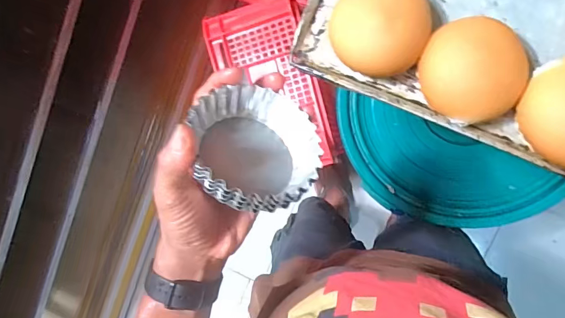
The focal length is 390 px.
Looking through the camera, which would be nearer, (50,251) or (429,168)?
(429,168)

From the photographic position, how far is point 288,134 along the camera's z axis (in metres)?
0.321

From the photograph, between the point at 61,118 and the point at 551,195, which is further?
the point at 61,118

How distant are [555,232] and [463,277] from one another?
856 mm

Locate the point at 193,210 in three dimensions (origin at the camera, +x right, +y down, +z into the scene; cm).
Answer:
(-6.4, 3.7, 28.1)

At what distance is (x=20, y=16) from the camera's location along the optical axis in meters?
0.695

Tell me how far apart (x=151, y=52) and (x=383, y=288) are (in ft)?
3.502

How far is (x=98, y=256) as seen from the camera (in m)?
1.274

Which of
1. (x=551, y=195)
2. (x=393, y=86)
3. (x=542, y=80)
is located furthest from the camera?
(x=551, y=195)

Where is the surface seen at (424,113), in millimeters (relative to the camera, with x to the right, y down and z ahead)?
(143, -45, 398)

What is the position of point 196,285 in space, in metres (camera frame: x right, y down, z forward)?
(-0.070, 0.103, 0.316)

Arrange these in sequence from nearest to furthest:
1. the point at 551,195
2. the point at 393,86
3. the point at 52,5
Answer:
the point at 393,86 → the point at 551,195 → the point at 52,5

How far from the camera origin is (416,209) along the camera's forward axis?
0.703 m

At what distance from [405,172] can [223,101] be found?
1.590 ft

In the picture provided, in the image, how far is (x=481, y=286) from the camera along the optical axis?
48.8 cm

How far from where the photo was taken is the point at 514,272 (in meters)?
1.191

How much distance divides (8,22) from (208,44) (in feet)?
1.133

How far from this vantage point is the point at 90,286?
1262 mm

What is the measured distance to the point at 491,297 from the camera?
1.552 feet

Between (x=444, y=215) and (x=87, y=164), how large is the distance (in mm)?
857

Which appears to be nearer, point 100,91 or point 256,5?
point 256,5

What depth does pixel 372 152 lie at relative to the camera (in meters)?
0.715

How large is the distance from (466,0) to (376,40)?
0.110 m
